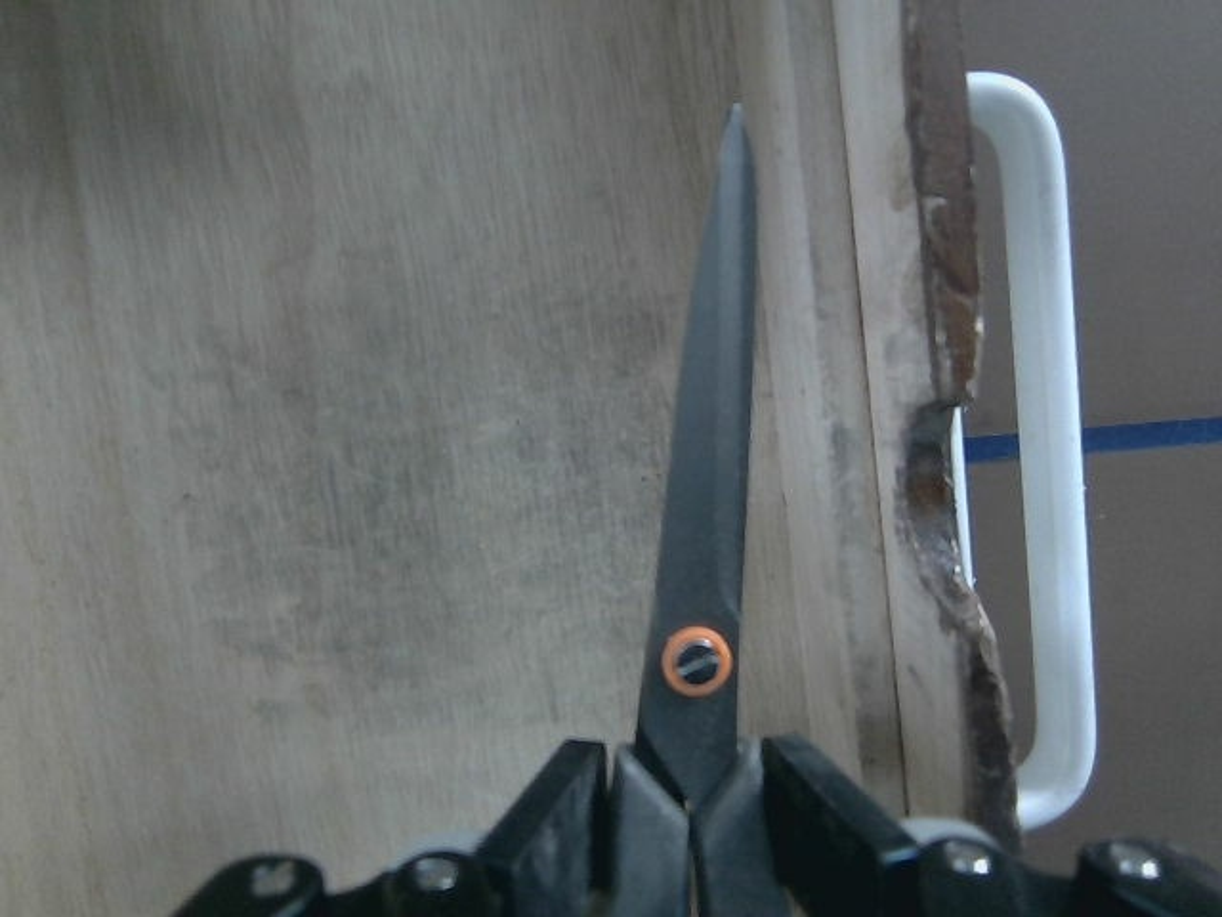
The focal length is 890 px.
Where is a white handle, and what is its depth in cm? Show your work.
Position in the image: (1012, 115)
Edge pixels: (1013, 80), (1063, 810)
Size in pixels = sqrt((1063 - 1013)**2 + (810 - 80)**2) = 732 px
Physical size ~ 15.9 cm
Depth = focal length * physical size / size in pixels = 890 * 15.9 / 732 = 19.3 cm
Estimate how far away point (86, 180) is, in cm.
19.7
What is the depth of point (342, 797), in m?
0.22
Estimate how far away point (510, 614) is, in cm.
21.7
